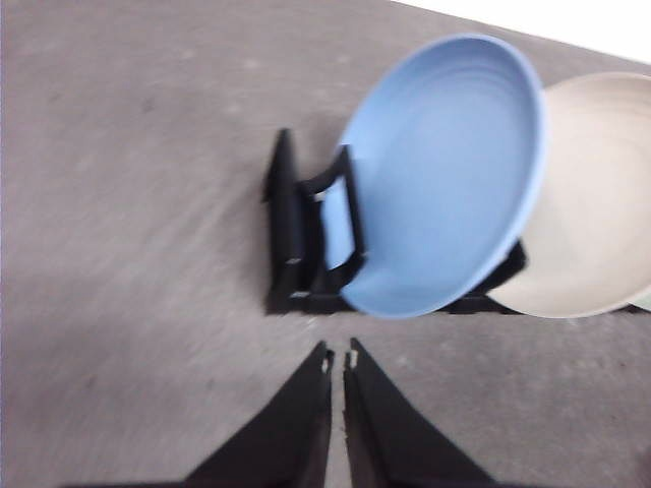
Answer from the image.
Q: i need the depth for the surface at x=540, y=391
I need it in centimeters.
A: 38.7 cm
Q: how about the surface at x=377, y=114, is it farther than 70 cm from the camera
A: no
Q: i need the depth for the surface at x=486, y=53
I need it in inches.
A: 12.1 in
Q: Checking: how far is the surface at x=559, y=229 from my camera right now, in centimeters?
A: 39.2 cm
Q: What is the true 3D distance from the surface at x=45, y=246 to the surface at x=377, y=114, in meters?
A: 0.275 m
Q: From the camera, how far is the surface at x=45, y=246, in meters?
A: 0.335 m
